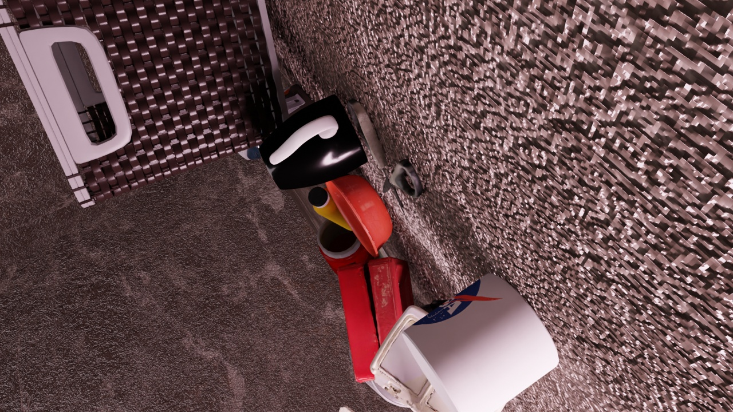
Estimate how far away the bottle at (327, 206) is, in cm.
81.9
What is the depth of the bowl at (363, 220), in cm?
71.2
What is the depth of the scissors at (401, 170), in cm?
53.4
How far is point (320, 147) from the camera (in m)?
0.516
